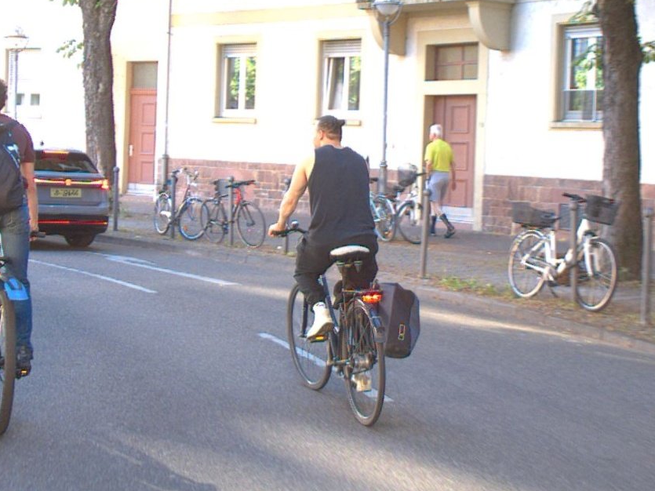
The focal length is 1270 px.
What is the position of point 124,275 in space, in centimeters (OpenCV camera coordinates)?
(-242, 33, 1522)

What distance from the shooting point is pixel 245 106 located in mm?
27128

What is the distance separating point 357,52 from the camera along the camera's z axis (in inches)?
976

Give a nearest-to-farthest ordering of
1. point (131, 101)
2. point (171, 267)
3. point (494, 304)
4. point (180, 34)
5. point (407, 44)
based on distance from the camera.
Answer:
point (494, 304) → point (171, 267) → point (407, 44) → point (180, 34) → point (131, 101)

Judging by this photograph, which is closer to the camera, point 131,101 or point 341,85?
point 341,85

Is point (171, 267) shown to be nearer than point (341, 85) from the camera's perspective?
Yes

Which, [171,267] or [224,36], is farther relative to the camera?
[224,36]

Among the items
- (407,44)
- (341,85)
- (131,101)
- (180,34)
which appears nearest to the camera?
(407,44)

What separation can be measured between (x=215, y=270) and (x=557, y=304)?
5.02 meters

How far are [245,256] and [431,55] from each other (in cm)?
693

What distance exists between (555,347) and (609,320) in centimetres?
159

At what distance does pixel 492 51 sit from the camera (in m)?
21.9

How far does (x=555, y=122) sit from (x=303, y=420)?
14060 mm

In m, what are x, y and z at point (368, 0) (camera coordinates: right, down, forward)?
(0.74, -4.27, 22.93)

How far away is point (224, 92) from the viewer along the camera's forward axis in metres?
27.5

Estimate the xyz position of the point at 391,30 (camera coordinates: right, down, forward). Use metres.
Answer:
(1.19, -3.79, 23.21)

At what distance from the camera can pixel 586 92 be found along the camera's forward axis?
20.4 meters

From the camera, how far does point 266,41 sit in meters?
26.4

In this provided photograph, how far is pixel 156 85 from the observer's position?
3065cm

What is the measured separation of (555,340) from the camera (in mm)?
10958

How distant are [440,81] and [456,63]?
0.42 metres

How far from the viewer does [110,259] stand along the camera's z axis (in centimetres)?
1741

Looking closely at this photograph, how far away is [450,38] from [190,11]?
7.54 meters
